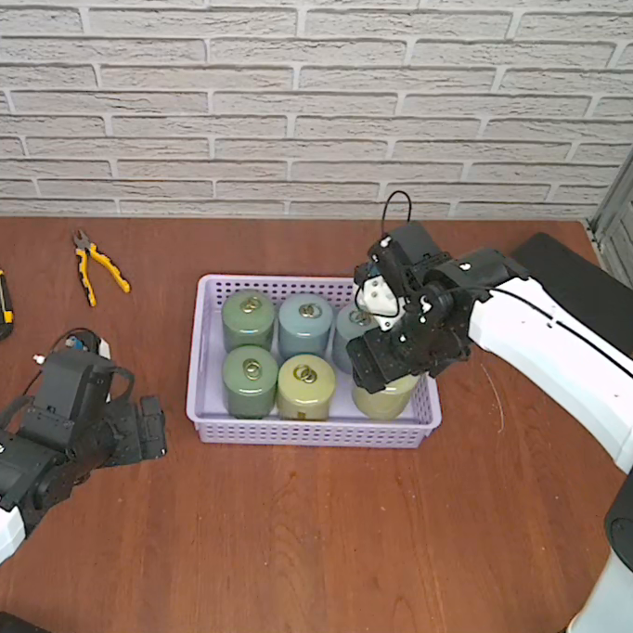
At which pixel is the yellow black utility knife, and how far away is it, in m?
(0, 320), 1.068 m
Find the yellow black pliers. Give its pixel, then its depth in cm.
(85, 249), 116.4 cm
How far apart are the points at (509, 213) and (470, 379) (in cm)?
39.4
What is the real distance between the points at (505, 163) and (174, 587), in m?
0.866
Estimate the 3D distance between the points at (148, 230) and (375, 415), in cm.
55.0
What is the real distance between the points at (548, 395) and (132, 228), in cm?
83.0
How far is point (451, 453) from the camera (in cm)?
94.8
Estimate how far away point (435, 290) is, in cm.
61.7
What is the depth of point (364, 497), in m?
0.909
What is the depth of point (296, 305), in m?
0.993
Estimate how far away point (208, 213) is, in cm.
125.7
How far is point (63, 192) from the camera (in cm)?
122.7
